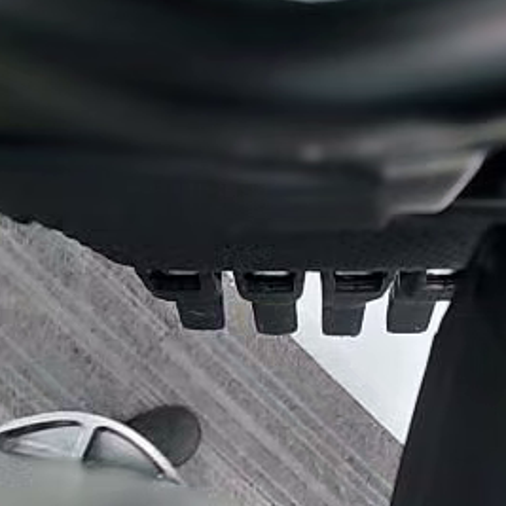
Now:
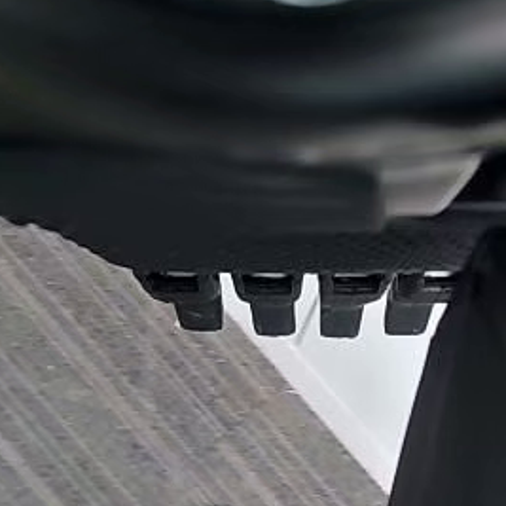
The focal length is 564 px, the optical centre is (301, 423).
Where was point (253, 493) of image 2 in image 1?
[202, 390]
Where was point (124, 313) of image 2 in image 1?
hidden
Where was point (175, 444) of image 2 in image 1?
[117, 345]
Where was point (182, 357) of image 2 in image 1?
hidden
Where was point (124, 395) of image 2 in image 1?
[59, 298]
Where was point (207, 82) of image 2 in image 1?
on the gripper
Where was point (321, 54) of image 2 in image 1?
on the gripper
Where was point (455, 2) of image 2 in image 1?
on the gripper
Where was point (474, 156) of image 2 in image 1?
on the gripper
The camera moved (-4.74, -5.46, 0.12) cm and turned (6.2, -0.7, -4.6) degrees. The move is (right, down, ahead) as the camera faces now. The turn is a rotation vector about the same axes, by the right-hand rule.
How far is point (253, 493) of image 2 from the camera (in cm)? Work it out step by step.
In image 1: (202, 390)
Lens distortion: small
With the camera's turn undone = (202, 390) rotated by (-6.2, 0.7, 4.6) degrees = (210, 443)
Parallax in y = 443 - 493 = -50 px
Pixels from centre = 443 - 423 = 20 px
Depth = (focal length * move down - pixels from centre * move ahead) / parallax = (564 * (-5.46) - 20 * 0.12) / (-50) = (-3079.44 - 2.4) / (-50) = -3081.84 / (-50) = 61.6 cm
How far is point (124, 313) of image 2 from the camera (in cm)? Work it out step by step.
In image 1: hidden, so can't triangulate
Estimated depth ≈ 61.6 cm
